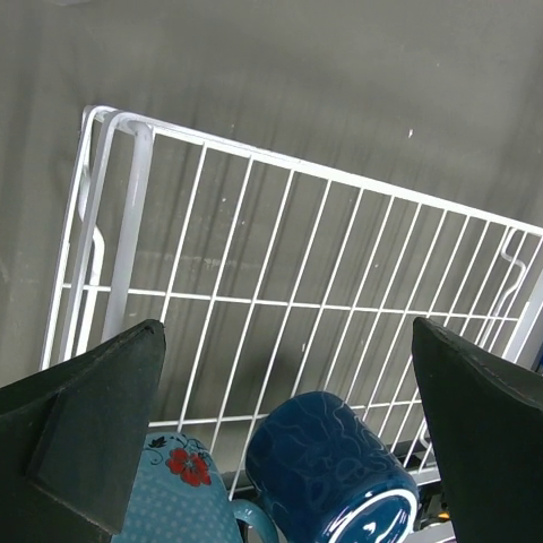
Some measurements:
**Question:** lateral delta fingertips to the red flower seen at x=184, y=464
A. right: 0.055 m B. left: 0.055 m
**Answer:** B

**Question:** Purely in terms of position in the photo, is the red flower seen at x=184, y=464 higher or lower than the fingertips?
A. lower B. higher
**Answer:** A

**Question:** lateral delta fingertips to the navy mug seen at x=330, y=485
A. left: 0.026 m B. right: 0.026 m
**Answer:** B

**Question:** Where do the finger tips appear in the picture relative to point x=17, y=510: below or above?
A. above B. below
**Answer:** A

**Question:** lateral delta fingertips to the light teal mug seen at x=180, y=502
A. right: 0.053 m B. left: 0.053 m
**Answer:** B

